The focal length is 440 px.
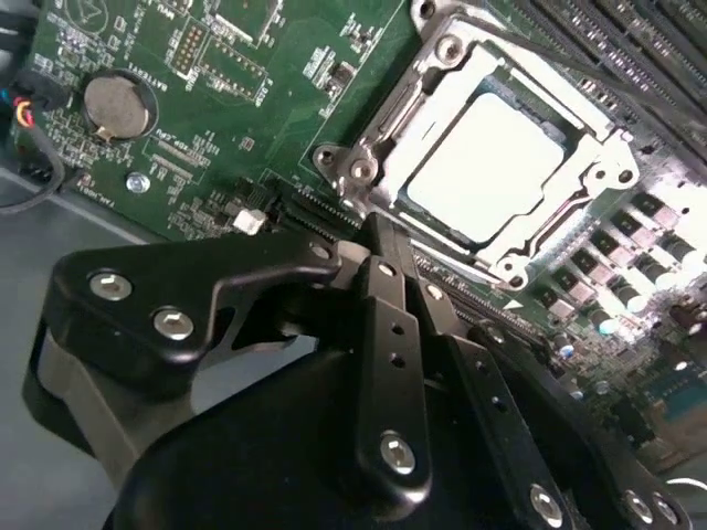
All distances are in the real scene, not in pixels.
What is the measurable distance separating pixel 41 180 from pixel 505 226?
0.169m

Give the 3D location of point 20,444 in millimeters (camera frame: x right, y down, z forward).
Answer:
(-169, 93, 221)

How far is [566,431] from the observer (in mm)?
93

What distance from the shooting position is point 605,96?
145 mm

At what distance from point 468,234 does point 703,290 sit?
0.371ft

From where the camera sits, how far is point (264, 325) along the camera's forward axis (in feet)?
0.352

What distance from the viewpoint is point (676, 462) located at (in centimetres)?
20.3

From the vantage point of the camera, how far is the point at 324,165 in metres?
0.157

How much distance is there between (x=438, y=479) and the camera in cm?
7.0

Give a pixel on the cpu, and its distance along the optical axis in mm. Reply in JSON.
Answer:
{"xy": [486, 167], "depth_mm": 151}

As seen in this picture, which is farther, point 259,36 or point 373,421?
point 259,36

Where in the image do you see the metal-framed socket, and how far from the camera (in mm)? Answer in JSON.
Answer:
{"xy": [365, 167], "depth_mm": 152}

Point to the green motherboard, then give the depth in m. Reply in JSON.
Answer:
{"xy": [167, 167], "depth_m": 0.158}

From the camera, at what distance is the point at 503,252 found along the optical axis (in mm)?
171

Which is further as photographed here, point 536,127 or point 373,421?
point 536,127

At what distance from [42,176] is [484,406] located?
164 mm

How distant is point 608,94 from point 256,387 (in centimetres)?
14.6

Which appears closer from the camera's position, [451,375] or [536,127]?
[451,375]

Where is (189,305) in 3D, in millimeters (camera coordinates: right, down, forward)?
(-28, 7, 75)

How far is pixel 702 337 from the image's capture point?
0.197 meters
